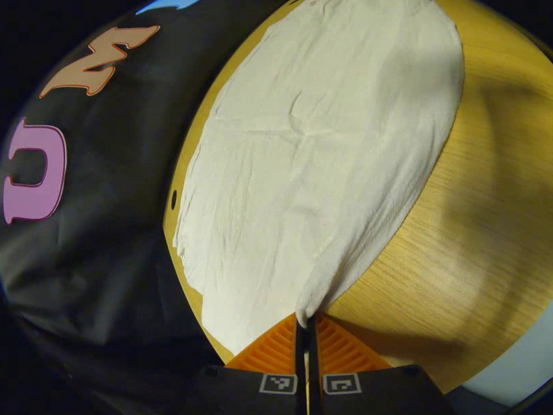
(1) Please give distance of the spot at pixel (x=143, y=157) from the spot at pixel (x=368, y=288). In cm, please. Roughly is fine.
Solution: 61
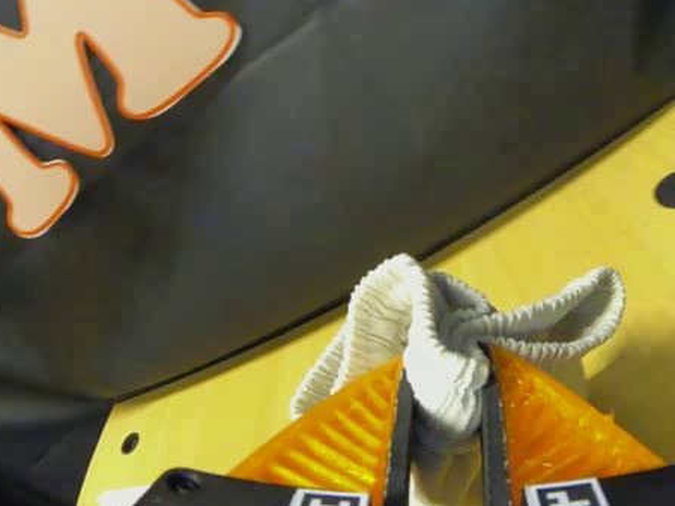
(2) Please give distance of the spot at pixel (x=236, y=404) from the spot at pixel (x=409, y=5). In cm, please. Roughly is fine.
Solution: 42
